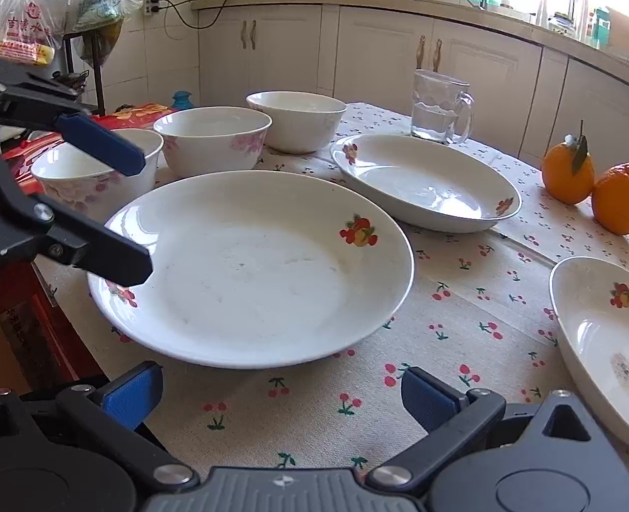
Camera-to-medium plate @ (426, 183) range in centimeters? Format: JSON
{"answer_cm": 38.1}
Find the distance between the spot at (246, 89) and the camera. In centimeters, please. Format: JSON
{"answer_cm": 168.4}
What's the z-distance of the large white plate @ (251, 268) from the camera in centimeters? Format: JSON
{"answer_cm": 23.0}
Can you tell how far the spot at (409, 420) is from the camera in centimeters? Format: JSON
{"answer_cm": 15.9}
